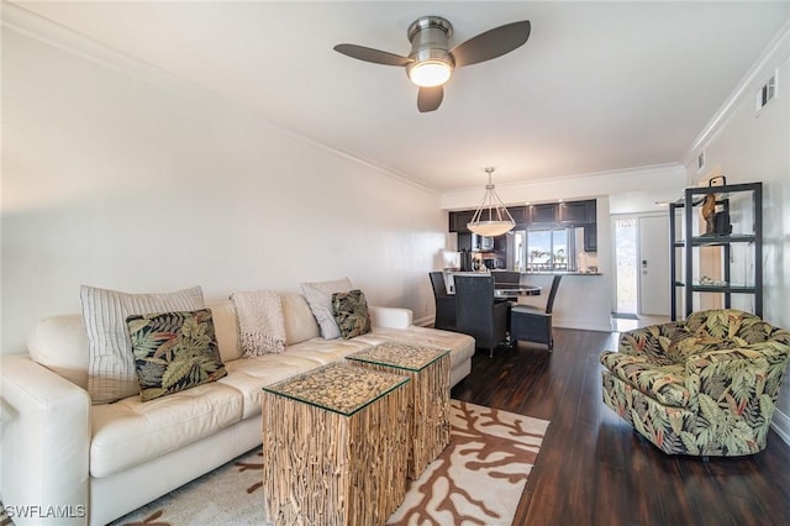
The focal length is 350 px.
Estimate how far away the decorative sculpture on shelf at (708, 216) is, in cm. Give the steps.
Endpoints: (709, 193), (706, 233)
Actual size: about 35.6 cm
Size in pixels = sqrt((709 - 706)^2 + (233 - 193)^2) = 40 px
Depth = focal length * actual size / size in pixels = 350 * 35.6 / 40 = 311.5 cm
